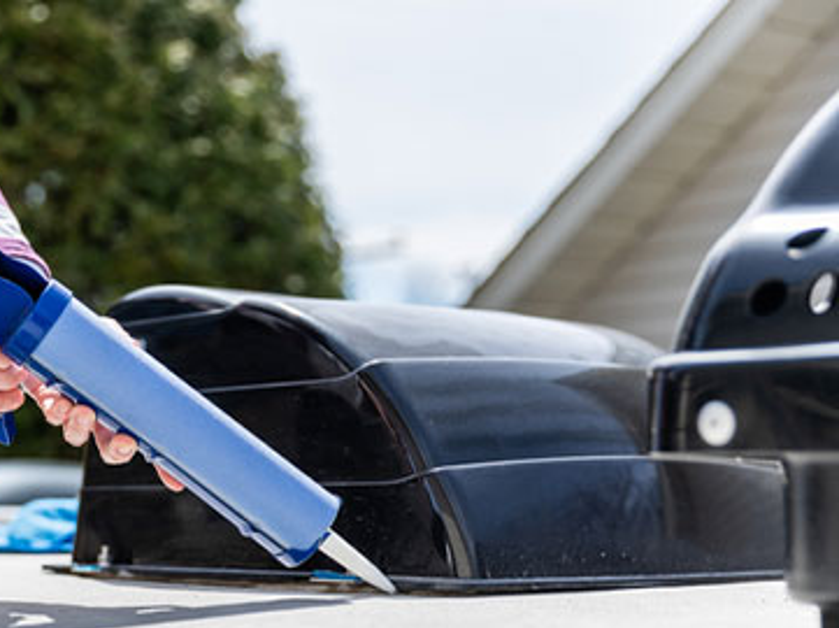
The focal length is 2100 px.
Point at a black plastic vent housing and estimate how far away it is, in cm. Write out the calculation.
Location: (431, 454)
Opposite edges: (89, 461), (779, 496)
Span in the image = sqrt((779 - 89)^2 + (496 - 461)^2) = 691 px
True span: about 50.7 cm
Depth = focal length * true span / span in the image = 2100 * 50.7 / 691 = 154.1 cm
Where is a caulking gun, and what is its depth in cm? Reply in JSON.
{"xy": [117, 384], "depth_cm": 127.2}
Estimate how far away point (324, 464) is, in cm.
152.5
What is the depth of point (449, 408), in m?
1.502
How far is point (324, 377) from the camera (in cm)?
152.7
